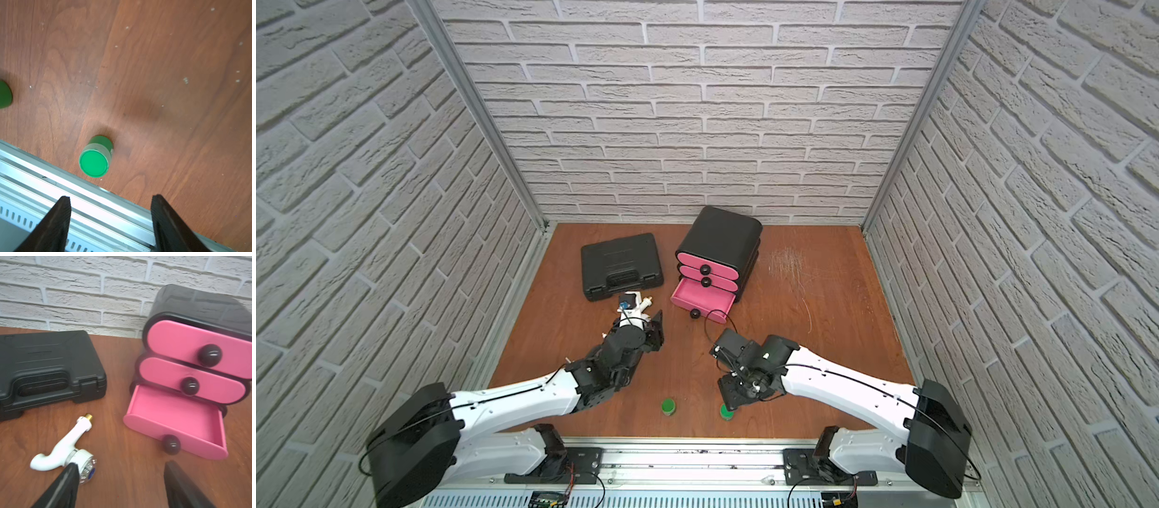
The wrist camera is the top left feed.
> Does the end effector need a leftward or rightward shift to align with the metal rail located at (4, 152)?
Left.
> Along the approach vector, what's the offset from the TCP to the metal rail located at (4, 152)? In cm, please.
10.0 centimetres.
